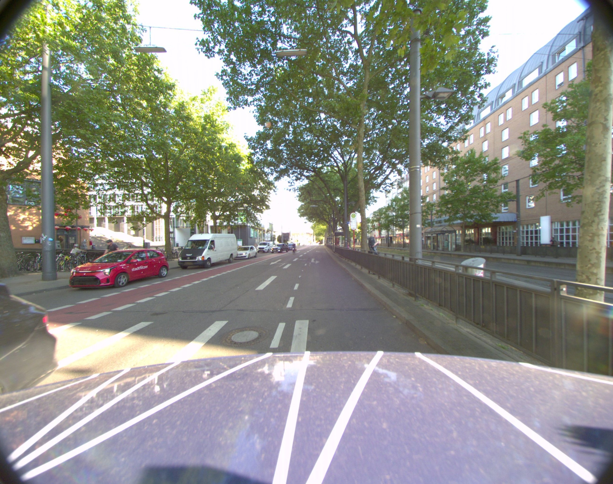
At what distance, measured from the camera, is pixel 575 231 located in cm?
2441

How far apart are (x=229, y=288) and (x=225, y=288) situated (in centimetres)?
22

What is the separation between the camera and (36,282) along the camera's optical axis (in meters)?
9.70

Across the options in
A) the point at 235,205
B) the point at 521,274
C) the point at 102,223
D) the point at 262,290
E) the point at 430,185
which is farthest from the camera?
the point at 102,223

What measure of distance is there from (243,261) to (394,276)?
17486 mm

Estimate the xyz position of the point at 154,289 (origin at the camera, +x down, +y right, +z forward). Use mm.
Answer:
(1774, -5966, 8391)

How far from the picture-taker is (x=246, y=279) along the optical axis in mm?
10244

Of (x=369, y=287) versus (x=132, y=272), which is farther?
(x=132, y=272)

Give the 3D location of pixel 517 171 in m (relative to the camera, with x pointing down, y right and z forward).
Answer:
(-10.51, 30.39, 31.20)

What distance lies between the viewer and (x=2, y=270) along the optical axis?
407 inches

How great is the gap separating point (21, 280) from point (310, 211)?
1413 inches

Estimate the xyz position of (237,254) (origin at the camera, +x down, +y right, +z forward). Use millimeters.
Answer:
(923, -6556, 20143)

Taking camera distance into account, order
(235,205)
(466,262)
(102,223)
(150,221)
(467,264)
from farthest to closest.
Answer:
1. (102,223)
2. (235,205)
3. (150,221)
4. (466,262)
5. (467,264)

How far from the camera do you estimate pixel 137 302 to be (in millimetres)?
6603

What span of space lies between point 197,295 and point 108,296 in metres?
3.24

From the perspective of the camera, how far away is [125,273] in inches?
337

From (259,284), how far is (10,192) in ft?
42.5

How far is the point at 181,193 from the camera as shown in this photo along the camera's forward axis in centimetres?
1801

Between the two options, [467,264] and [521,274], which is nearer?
[521,274]

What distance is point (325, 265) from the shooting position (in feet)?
50.1

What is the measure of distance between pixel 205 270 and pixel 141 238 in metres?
60.0

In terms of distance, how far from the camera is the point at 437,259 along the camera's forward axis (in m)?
19.0

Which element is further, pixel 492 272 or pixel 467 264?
pixel 467 264
